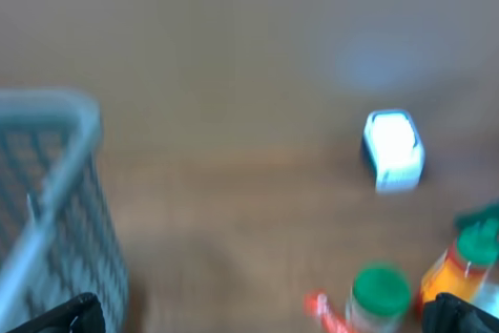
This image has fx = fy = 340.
Should the jaws be shifted right to match up with the basket near (x=26, y=250)? Answer yes or no. No.
find the forward offset of the basket near (x=26, y=250) from the fingertips along the approach axis Approximately 11.1 centimeters.
